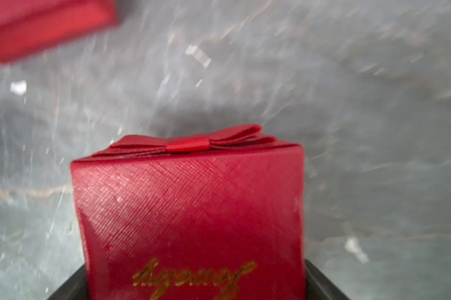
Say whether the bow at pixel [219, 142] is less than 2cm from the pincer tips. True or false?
False.
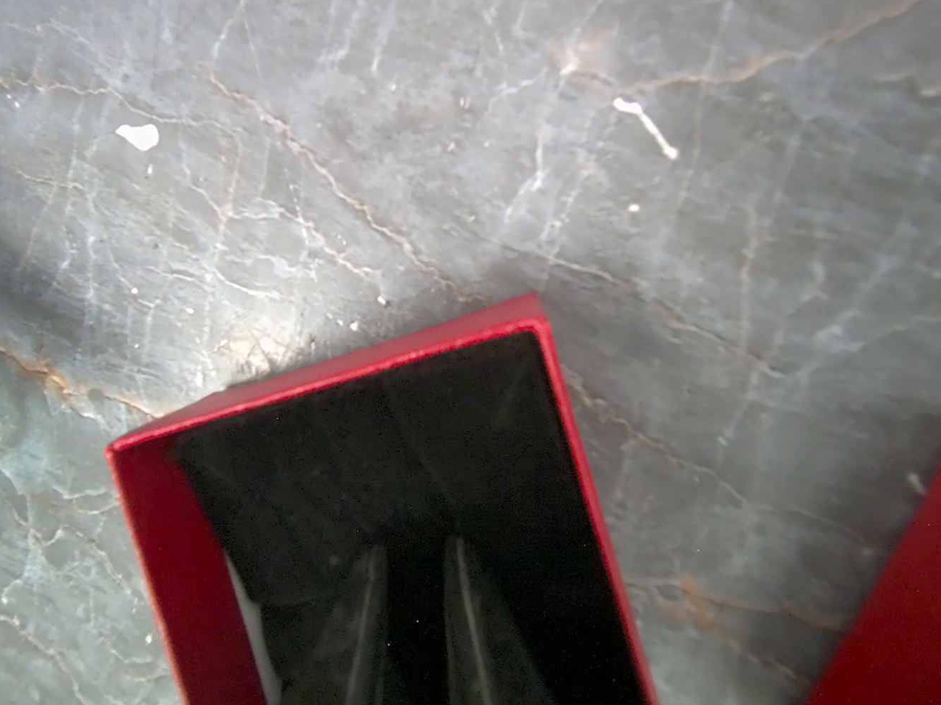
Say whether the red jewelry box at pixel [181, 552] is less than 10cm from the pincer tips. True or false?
True.
